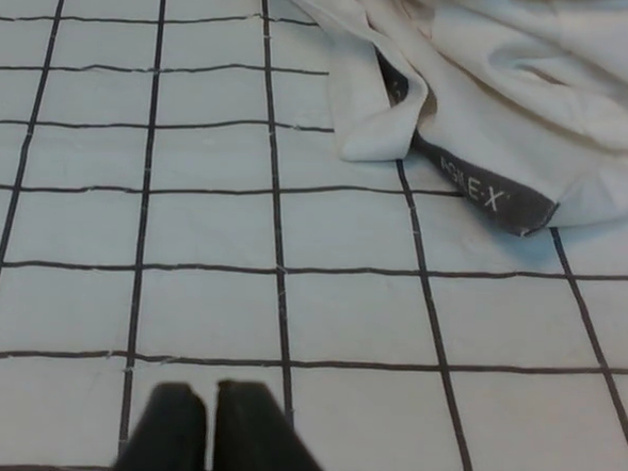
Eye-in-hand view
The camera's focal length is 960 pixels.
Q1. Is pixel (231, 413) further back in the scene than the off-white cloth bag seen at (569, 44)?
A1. nope

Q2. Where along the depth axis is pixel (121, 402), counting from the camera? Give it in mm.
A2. 281 millimeters

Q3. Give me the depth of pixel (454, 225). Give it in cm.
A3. 34.9 centimeters

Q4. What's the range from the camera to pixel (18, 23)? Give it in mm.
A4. 424 millimeters

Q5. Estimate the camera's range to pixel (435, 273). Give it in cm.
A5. 33.2 centimeters

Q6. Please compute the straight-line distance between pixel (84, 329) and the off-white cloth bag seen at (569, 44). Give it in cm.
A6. 20.5 centimeters

